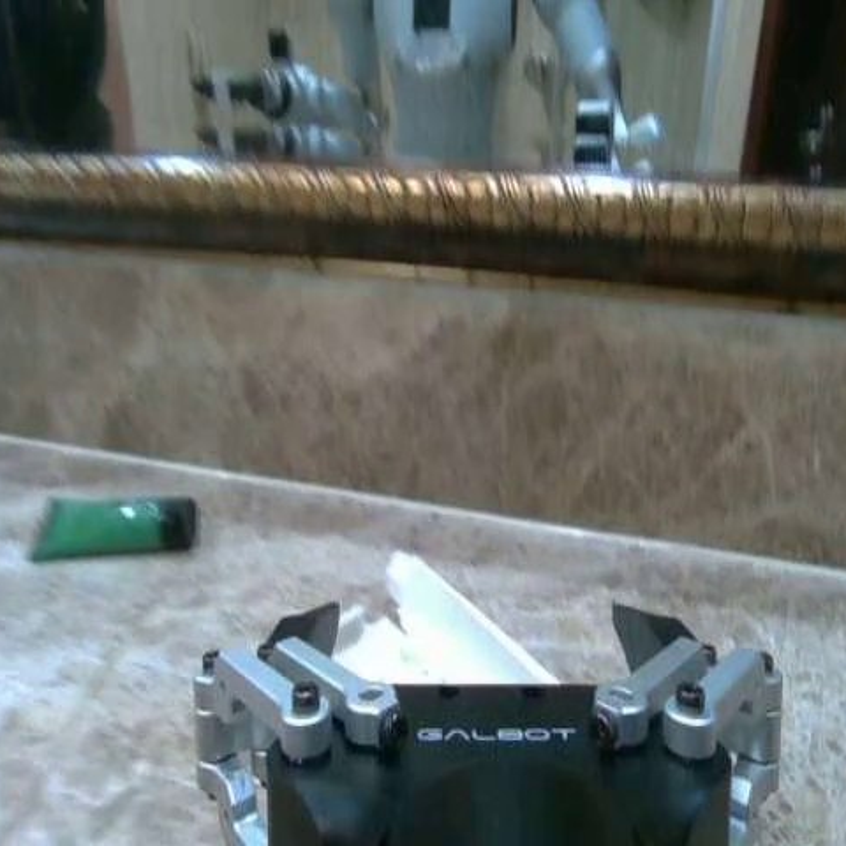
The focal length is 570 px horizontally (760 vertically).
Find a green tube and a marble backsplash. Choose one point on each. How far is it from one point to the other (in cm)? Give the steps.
Green tube: pixel (80, 527), depth ≈ 36.8 cm
Marble backsplash: pixel (788, 436), depth ≈ 35.1 cm
Difference across the image ≈ 45.0 cm
Depth difference = 36.8 - 35.1 = 1.7 cm
Total distance = √(difference across the image² + depth difference²) = √(45.0² + 1.7²) = 45.0 cm
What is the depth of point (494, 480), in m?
0.403
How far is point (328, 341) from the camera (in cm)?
40.4
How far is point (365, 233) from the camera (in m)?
0.372
